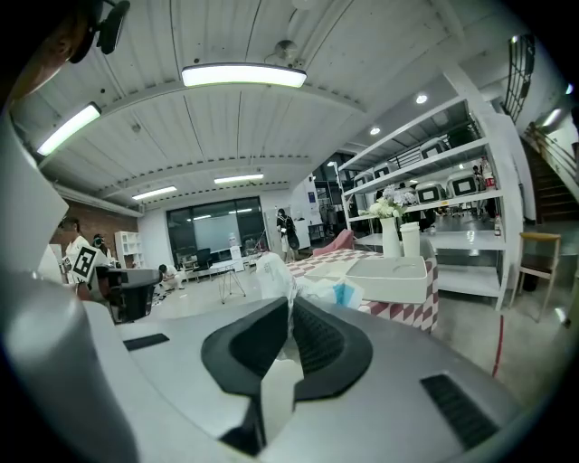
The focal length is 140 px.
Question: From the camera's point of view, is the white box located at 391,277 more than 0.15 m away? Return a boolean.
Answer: True

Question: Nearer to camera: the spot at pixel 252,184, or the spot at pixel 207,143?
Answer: The spot at pixel 207,143, it seems.

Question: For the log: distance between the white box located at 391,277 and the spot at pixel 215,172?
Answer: About 4.19 m apart.

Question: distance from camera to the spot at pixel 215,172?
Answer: 3.32 m, roughly.

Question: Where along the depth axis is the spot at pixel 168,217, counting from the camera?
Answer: 4.12 m from the camera.

